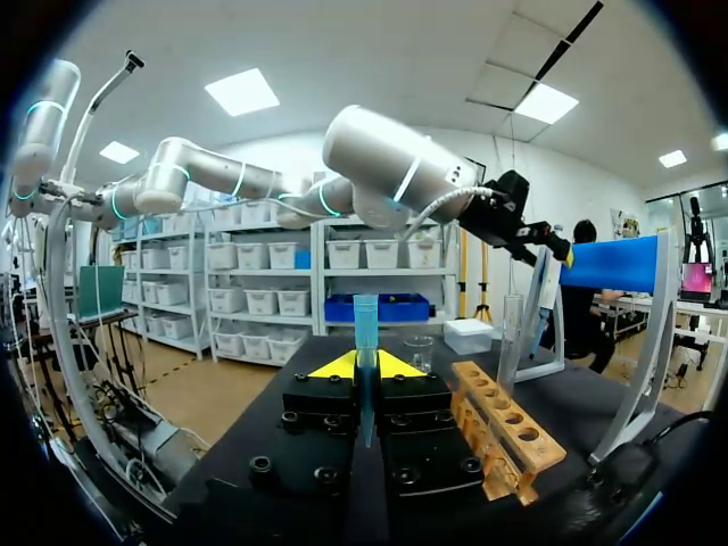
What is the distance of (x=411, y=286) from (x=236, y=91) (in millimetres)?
2623

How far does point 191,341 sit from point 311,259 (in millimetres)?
1816

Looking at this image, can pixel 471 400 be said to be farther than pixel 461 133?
No

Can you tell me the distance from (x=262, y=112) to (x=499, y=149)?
2813 millimetres

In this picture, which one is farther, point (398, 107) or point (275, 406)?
point (398, 107)

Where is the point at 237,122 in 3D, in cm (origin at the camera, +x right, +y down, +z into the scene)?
(-150.4, -164.4, 207.8)

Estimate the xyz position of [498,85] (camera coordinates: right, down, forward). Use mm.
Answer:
(1202, -1667, 1503)

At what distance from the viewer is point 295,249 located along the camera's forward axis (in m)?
2.040

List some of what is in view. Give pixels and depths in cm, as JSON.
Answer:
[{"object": "wooden test-tube rack", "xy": [507, 432], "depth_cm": 15.1}]

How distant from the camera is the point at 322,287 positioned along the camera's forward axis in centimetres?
196.8

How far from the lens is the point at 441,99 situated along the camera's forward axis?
74.63 inches

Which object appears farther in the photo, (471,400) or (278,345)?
(278,345)

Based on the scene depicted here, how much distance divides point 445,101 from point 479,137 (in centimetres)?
77.7

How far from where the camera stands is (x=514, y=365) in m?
0.190

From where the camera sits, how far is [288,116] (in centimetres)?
215.9

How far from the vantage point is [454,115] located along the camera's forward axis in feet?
7.038

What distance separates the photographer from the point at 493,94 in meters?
1.662

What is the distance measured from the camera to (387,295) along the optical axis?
237.1 centimetres
